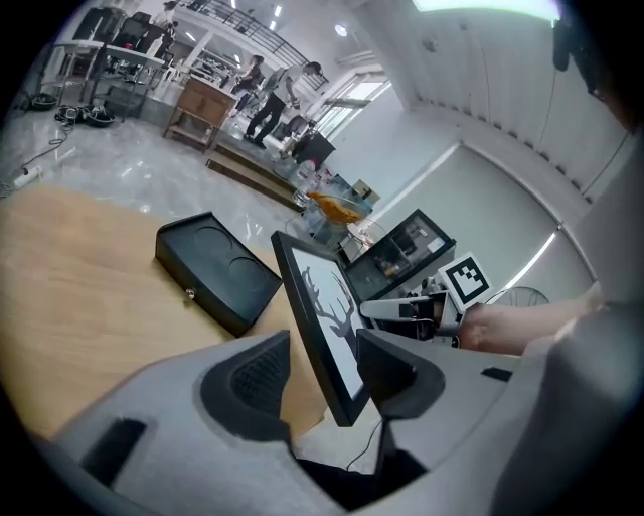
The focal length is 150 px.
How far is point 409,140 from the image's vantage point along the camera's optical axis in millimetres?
1863

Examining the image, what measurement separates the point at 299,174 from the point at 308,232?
3.282ft

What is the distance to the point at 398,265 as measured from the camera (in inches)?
39.66

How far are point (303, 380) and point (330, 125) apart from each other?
18.729 ft

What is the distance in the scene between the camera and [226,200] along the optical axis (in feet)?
4.032

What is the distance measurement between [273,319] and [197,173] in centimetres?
162.0

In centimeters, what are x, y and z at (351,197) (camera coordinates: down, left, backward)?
(-68.9, -36.7, -169.8)

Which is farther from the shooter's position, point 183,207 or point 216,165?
point 216,165

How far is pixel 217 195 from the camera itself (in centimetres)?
117.1

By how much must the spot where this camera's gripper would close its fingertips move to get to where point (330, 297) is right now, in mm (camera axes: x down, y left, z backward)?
(1, -5, -81)

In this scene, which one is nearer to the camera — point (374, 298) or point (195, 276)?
point (195, 276)

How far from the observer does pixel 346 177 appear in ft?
8.463

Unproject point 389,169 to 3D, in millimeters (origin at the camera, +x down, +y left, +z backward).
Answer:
(-1318, -1067, -2027)

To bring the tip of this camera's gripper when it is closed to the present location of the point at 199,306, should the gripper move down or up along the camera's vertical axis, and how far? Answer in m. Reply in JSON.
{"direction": "down", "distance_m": 0.045}

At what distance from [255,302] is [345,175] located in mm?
2877

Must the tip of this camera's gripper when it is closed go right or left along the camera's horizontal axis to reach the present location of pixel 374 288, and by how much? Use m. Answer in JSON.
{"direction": "right", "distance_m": 0.404}

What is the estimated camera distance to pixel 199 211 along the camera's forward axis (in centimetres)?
92.0

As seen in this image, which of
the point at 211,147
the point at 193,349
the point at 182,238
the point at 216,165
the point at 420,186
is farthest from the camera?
the point at 420,186

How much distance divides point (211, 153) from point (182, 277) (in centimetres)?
198.3

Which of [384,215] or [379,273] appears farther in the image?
[384,215]

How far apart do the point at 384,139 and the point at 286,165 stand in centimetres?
178.9

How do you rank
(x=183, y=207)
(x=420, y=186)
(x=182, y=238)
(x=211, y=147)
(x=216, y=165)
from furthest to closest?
(x=420, y=186) > (x=211, y=147) > (x=216, y=165) > (x=183, y=207) > (x=182, y=238)

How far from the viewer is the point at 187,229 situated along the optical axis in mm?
240

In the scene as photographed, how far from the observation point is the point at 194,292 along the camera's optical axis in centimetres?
21.9

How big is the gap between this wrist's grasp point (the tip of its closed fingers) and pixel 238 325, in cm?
20.7

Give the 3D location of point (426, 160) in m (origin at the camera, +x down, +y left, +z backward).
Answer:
(-1.329, -1.481, -1.661)

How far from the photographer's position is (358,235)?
6.002ft
